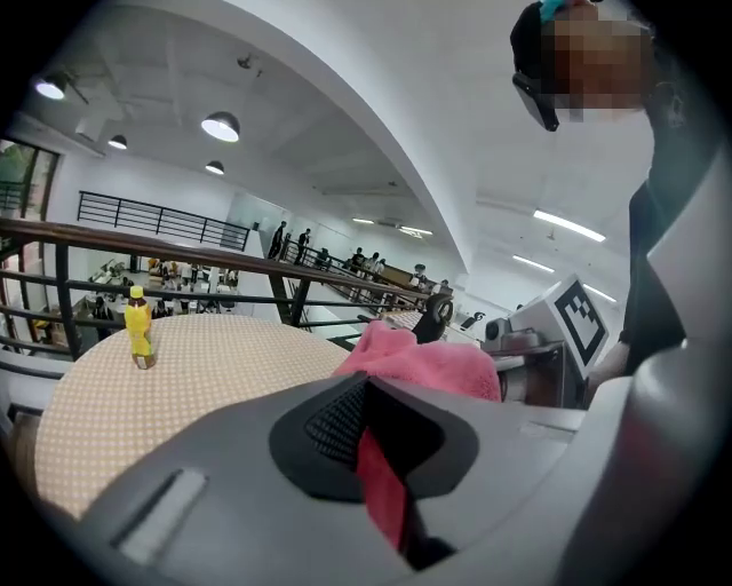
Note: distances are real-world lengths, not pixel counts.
Question: Work out how far pixel (313, 142) is from pixel (348, 163).
Answer: 109 cm.

Question: Distance of pixel (448, 196) relative to pixel (246, 392)?
Answer: 329 cm.

Question: Are the camera and pixel (246, 392) more than 20 cm apart? (Y/N)
Answer: Y.

Question: How far does the camera sit from pixel (348, 163)?
Answer: 421 cm.

Question: Pixel (287, 366) is how far from the camera?
Answer: 53 cm.

Question: From the camera, how far is pixel (448, 196)?
Answer: 251 cm.

Question: How far off is pixel (339, 208) from whoever took this picture?
Answer: 718 cm.

